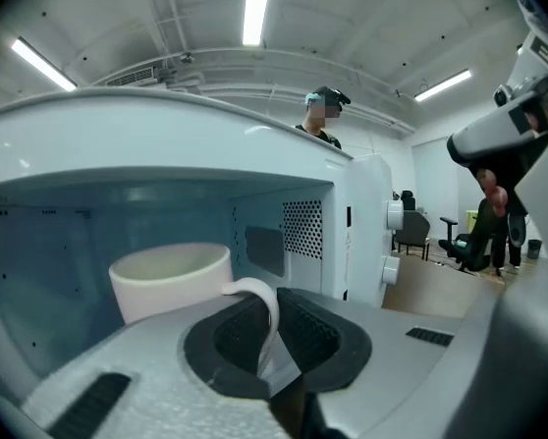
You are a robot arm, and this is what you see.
**Question:** Range to pixel x=344, y=119? No need to be exact.
**Answer:** roughly 2.6 m

**Question:** Range to pixel x=371, y=91? No need to be exact.
**Answer:** roughly 2.2 m

**Question:** Range to pixel x=301, y=87? No need to be exact.
**Answer:** roughly 2.1 m

**Question:** Range to pixel x=299, y=96? No need to be exact.
**Answer:** roughly 2.0 m

**Question:** Range to pixel x=347, y=144? No need to be exact.
**Answer:** roughly 2.7 m

**Question:** Between pixel x=371, y=91 and pixel x=347, y=144, what's the distance? No need to be exact.
**Answer:** roughly 1.4 m

